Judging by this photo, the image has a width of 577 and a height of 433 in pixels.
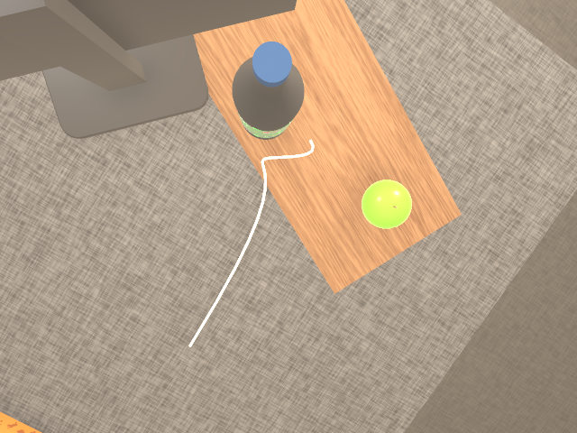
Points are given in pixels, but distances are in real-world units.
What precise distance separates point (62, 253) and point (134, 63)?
0.307 m

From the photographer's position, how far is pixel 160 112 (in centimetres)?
57.0

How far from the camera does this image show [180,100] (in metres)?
0.570

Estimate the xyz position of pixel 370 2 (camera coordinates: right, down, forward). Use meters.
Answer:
(0.124, -0.322, 0.584)

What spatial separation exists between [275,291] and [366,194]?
0.214m

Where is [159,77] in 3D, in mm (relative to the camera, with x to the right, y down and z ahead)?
(-188, -202, 563)

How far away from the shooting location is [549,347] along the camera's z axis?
1.414 meters

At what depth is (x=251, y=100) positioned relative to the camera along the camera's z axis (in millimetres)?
374

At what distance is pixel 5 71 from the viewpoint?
1.529 ft

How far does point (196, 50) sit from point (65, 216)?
317 millimetres

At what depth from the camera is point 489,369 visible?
1.407m

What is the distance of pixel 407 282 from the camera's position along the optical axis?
2.119 feet

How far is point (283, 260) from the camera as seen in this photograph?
2.050 ft

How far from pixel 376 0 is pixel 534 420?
1595 millimetres

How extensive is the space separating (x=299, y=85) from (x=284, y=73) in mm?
104

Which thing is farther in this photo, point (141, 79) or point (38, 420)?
point (38, 420)

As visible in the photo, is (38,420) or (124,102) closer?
(124,102)

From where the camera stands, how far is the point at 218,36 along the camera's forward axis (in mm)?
572

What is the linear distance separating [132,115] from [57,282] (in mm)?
285

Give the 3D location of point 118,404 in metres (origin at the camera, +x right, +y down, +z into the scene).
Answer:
(-0.278, 0.308, 0.635)
